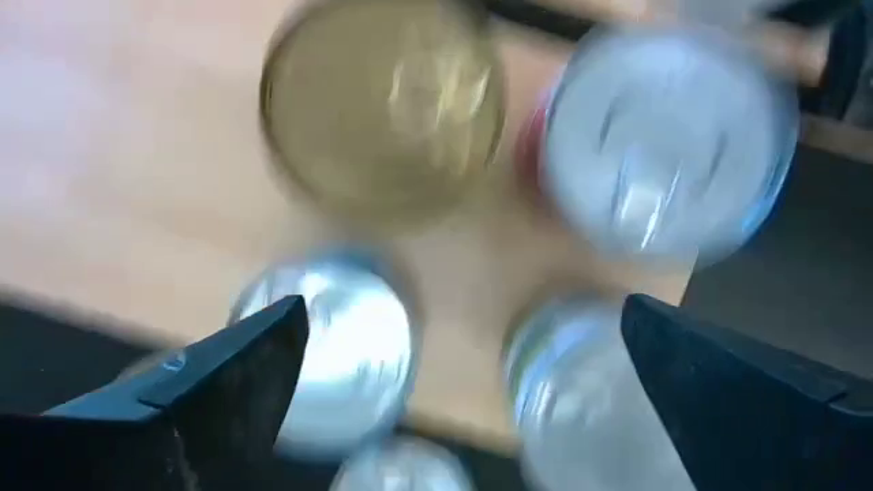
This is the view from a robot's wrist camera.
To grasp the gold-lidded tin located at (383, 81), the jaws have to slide left.
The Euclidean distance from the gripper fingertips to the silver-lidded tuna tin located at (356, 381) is 10.7 cm.
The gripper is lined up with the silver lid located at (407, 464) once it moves 2.7 cm to the left and 15.1 cm down.
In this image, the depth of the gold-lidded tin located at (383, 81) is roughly 15.8 cm.
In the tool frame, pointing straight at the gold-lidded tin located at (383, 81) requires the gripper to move up.
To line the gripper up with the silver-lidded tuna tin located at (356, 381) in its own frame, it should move 4.6 cm to the left and 6.9 cm down.
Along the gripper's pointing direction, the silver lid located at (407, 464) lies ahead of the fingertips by 9.8 cm.
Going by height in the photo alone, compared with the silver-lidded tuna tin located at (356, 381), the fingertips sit higher.
